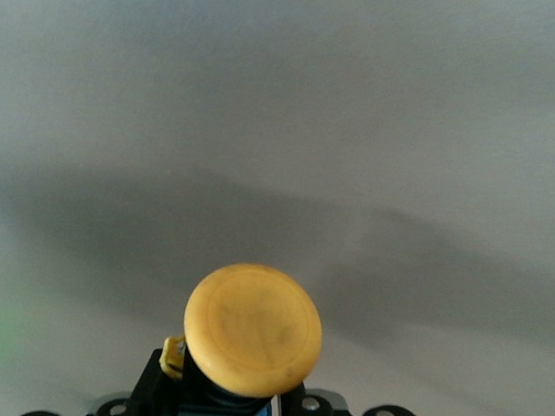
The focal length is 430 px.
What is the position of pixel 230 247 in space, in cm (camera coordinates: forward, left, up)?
(21.9, 2.4, -2.0)

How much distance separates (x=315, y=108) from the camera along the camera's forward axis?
0.172m

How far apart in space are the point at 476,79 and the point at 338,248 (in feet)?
0.294

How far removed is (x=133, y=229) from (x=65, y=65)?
0.090 meters

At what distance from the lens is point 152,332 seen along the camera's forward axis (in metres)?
0.274

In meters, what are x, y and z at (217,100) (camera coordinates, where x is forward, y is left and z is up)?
(0.182, 0.026, 0.046)

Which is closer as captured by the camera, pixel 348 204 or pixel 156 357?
pixel 156 357

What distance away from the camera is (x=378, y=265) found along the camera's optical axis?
7.82 inches

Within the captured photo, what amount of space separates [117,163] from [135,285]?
0.270ft

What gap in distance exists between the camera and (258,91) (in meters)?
0.175

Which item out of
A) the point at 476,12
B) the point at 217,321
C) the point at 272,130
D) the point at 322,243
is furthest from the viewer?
the point at 322,243

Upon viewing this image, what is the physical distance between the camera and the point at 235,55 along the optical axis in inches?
6.71

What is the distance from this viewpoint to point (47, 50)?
195 mm

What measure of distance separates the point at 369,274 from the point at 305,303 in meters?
0.087

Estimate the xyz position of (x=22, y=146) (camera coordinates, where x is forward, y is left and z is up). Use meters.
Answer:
(0.230, 0.143, 0.034)

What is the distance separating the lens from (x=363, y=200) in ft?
0.608

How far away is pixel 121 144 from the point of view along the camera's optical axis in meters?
0.208

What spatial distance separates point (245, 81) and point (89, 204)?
122mm

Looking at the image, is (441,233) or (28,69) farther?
(28,69)

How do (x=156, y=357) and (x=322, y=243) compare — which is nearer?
(x=156, y=357)

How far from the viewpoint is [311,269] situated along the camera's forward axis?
0.692 ft

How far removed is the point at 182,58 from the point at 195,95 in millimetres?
16

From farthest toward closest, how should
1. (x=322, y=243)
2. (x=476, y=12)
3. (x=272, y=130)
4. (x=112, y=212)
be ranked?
1. (x=112, y=212)
2. (x=322, y=243)
3. (x=272, y=130)
4. (x=476, y=12)
